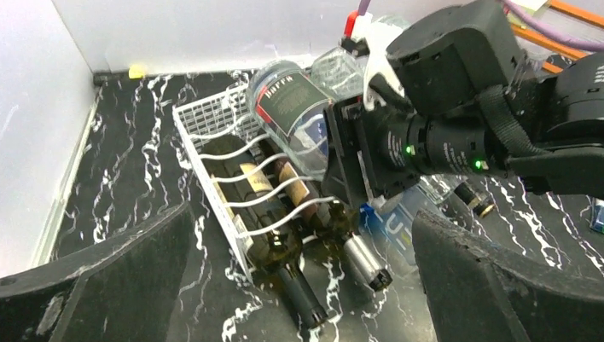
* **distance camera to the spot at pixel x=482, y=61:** 212 millimetres
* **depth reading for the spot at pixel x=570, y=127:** 199 millimetres
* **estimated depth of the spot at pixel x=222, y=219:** 475 millimetres
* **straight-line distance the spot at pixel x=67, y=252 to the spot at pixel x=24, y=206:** 95 millimetres
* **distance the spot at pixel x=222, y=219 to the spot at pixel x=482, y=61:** 358 millimetres
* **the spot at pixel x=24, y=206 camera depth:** 529 millimetres
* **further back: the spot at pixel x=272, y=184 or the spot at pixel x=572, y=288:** the spot at pixel x=272, y=184
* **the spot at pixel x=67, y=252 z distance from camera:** 518 millimetres
